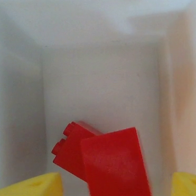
| fingertip move to the white container near (x=12, y=110) | left 5.7 cm, up 2.0 cm, forward 3.3 cm |
